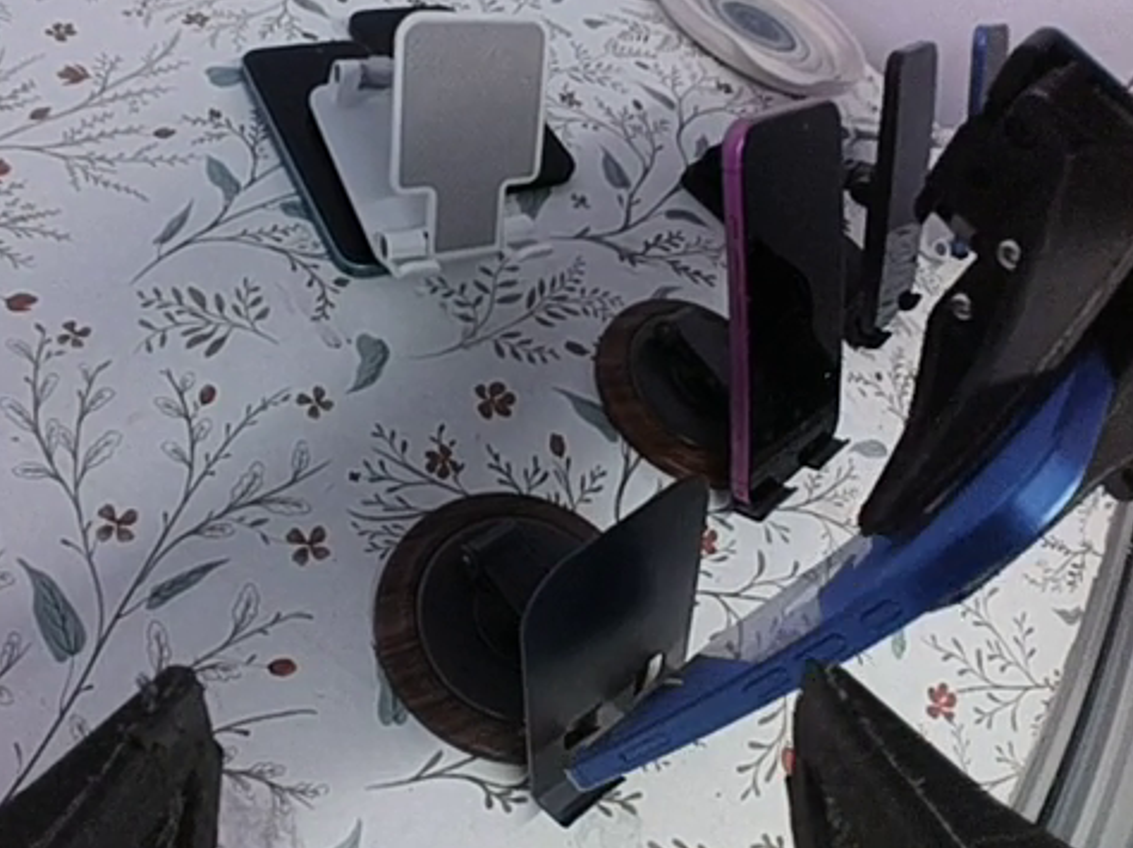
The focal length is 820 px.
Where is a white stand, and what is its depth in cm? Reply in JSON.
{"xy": [431, 130], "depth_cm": 29.2}
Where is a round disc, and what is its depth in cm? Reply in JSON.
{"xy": [448, 638], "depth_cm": 23.2}
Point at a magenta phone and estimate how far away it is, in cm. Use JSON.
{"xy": [782, 158], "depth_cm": 26.0}
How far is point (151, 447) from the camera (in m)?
0.252
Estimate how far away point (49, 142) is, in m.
0.318
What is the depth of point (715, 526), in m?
0.302
